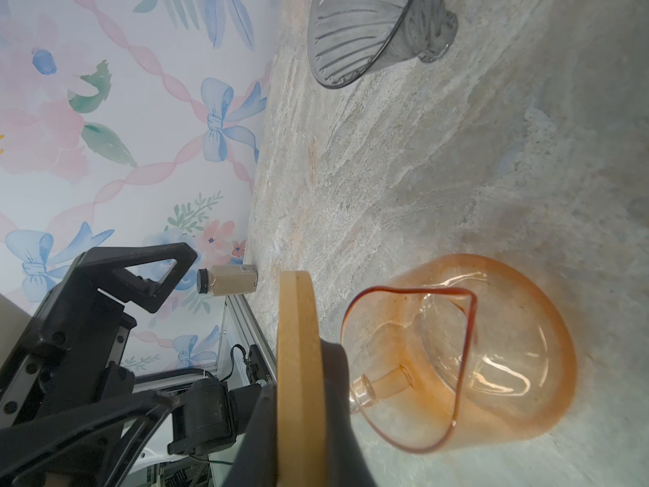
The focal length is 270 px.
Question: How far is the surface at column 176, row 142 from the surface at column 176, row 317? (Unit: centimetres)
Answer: roughly 38.8 cm

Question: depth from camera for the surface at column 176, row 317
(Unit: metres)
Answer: Somewhere near 0.639 m.

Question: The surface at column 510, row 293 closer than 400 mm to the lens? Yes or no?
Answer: Yes

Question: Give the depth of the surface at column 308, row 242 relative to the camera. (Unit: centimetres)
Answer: The depth is 36.9 cm.

